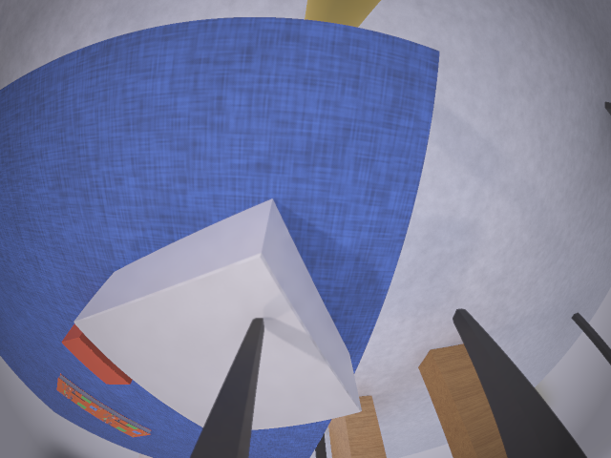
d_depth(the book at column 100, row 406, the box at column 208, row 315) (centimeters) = 17.7
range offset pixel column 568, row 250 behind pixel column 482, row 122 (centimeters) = 32.2
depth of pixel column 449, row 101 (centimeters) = 67.5
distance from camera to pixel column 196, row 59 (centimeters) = 9.8
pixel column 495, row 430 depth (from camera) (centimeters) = 68.5
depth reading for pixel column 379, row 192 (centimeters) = 13.4
